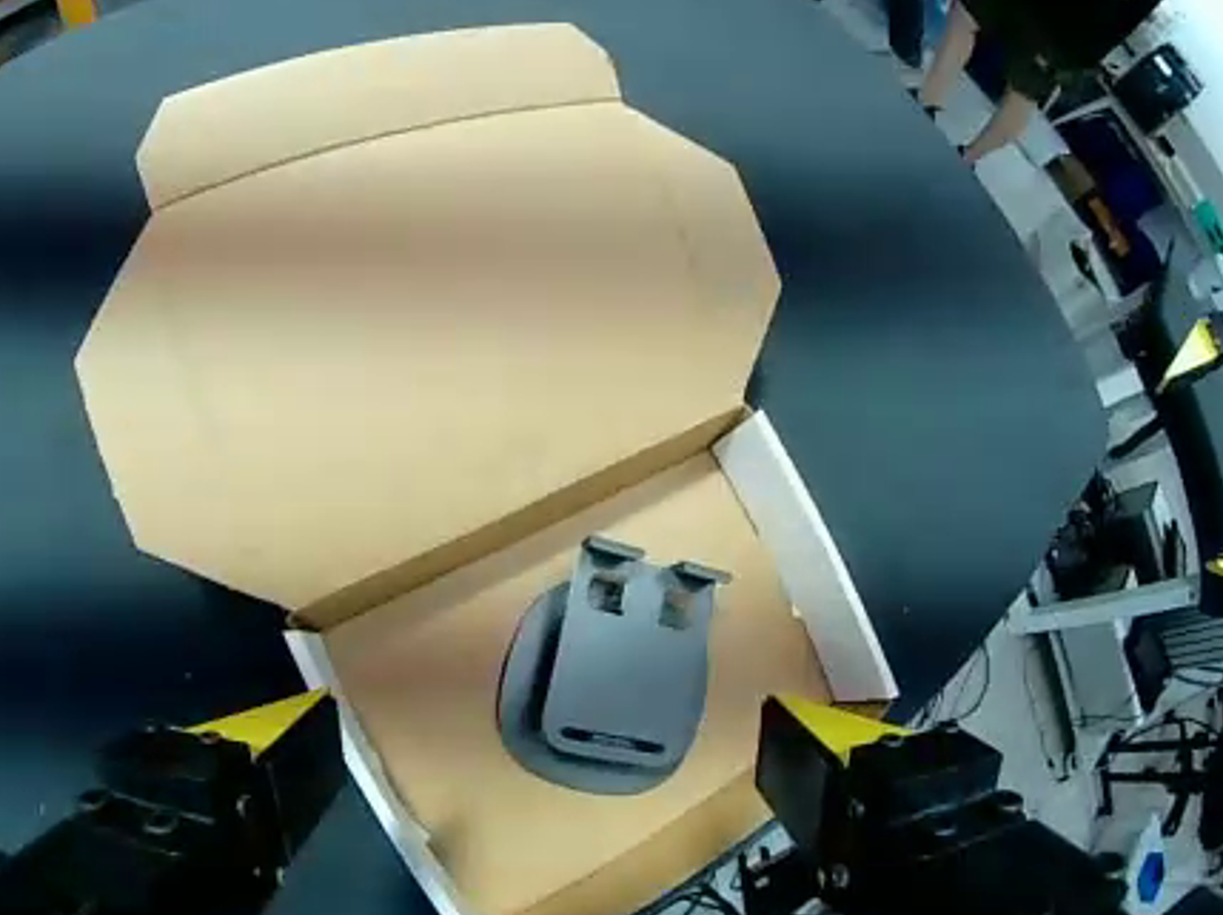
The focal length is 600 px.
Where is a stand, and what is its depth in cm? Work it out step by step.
Pixel: (622, 671)
Opposite edges: (512, 641), (704, 696)
Apparent span = sqrt((704 - 512)^2 + (696 - 641)^2) = 200 px
Actual span: about 7.6 cm
Depth = focal length * actual span / apparent span = 600 * 7.6 / 200 = 22.8 cm
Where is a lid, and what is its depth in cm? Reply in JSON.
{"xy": [417, 303], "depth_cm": 18.2}
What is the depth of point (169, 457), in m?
0.15
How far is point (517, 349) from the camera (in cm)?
19.6
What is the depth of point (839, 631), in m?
0.23
